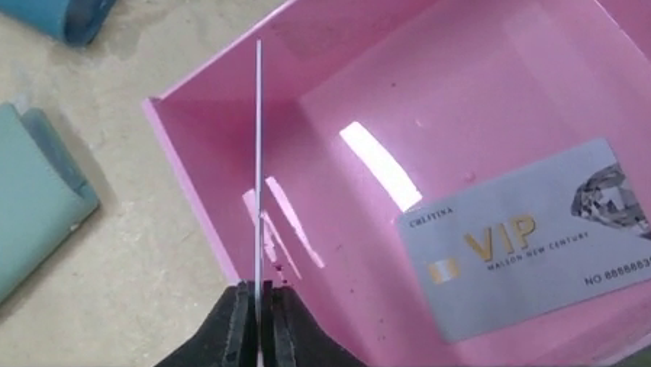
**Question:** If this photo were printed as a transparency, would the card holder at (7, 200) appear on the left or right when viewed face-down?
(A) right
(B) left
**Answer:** A

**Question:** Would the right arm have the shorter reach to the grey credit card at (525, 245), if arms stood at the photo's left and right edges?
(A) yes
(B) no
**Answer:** A

